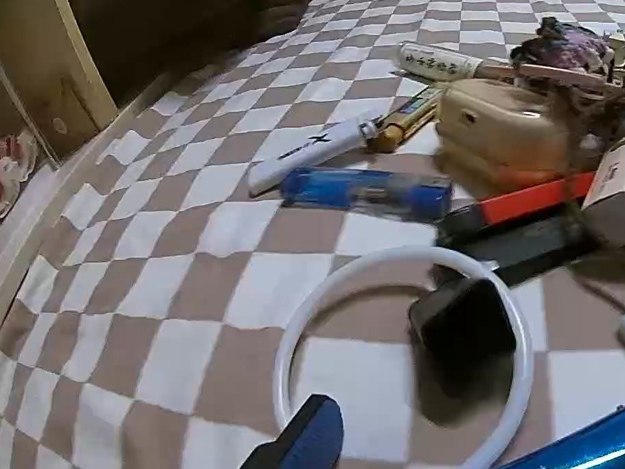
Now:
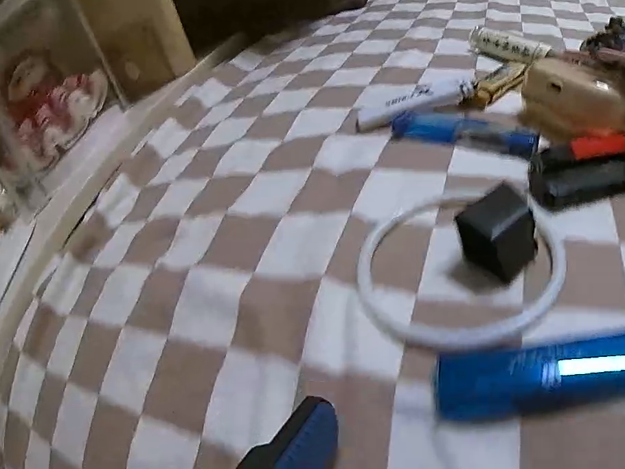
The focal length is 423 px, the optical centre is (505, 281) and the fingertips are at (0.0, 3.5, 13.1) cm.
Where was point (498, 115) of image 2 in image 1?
[410, 158]
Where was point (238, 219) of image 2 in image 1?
[126, 319]
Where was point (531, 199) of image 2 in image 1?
[431, 289]
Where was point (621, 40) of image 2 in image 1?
[555, 46]
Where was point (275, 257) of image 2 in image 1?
[152, 377]
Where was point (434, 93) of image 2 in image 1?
[331, 140]
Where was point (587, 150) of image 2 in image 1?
[504, 211]
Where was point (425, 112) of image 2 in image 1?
[320, 165]
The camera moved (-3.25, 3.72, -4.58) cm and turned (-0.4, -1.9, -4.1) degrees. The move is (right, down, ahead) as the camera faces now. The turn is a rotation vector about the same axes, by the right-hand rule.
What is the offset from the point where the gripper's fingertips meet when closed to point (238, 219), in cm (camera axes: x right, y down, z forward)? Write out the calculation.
Same point in image 1: (126, 319)
Lens distortion: too large to triangulate
Estimated depth ≈ 18.6 cm
Right of the camera ≈ -13.9 cm
Down from the camera ≈ -3.2 cm
From the fingertips = (right, down, depth) − fingertips = (-13.9, -3.2, 18.6) − (0.0, 3.5, 13.1) = (-13.9, -6.7, 5.5) cm
Between the fingers? no
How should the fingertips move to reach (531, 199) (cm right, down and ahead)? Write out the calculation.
Same point in image 1: (431, 289)
Lens distortion: small
Corrected for the turn = (431, 289) rotated by (0.4, 1.9, 4.1) degrees = (445, 281)
Parallax in x = 445 − 531 = -86 px
Pixels from centre = 445 − 505 = -60 px
Depth = (focal length × move right − pixels from centre × move ahead) / parallax = (423 × (-3.25) − (-60) × (-4.58)) / (-86) = (-1374.75 − 274.8) / (-86) = -1649.55 / (-86) = 19.2 cm
Right of the camera = (x − centre x) × depth / focal length = (531 − 505) × 19.2 / 423 = 1.2 cm
Down from the camera = (y − centre y) × depth / focal length = (199 − 281) × 19.2 / 423 = -3.7 cm
From the fingertips = (right, down, depth) − fingertips = (1.2, -3.7, 19.2) − (0.0, 3.5, 13.1) = (1.2, -7.2, 6.1) cm
Between the fingers? no
